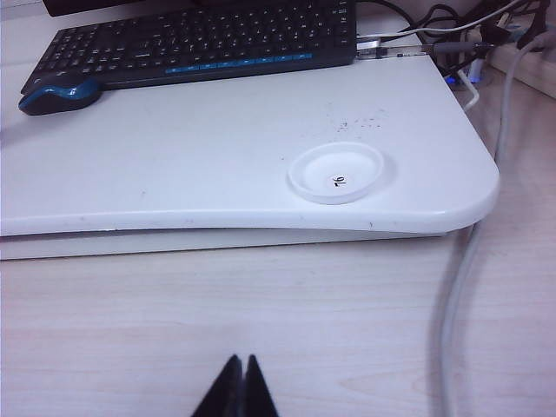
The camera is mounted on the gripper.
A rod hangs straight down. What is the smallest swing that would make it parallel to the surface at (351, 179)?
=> 89 deg
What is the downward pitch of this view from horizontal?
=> 39 deg
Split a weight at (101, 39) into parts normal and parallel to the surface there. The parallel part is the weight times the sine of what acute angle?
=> 15 deg
